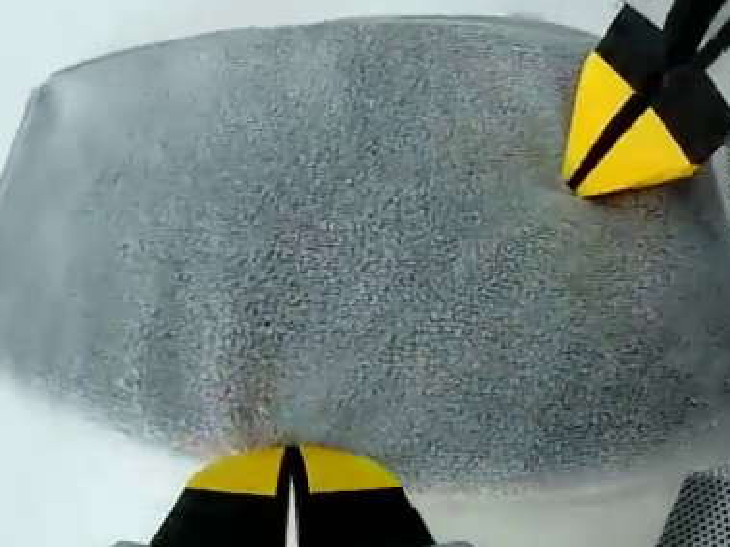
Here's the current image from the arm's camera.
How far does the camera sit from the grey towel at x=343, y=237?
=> That's 13.2 cm.
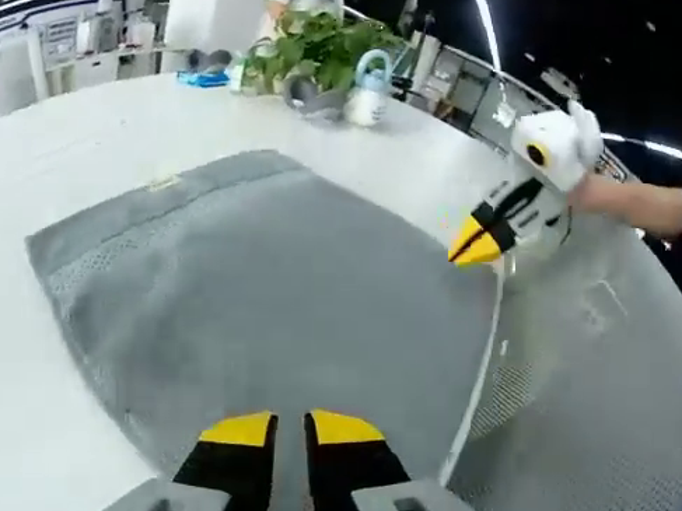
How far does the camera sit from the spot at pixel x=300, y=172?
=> That's 38.8 cm.
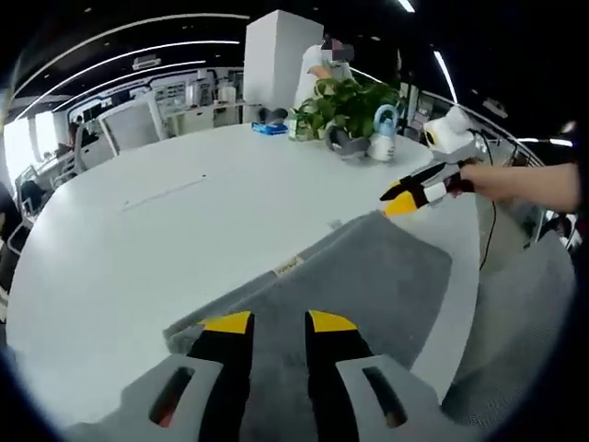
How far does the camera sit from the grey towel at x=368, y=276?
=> That's 22.2 cm.
